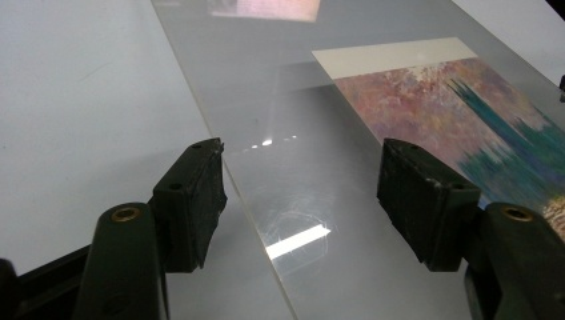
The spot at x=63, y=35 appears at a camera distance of 0.136 m.
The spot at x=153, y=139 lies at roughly 0.131 m from the camera.
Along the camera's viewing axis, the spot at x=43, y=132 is 0.116 m out.
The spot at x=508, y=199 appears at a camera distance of 0.128 m.
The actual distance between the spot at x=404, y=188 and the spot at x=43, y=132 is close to 0.138 m.
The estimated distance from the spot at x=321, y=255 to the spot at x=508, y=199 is 0.087 m.
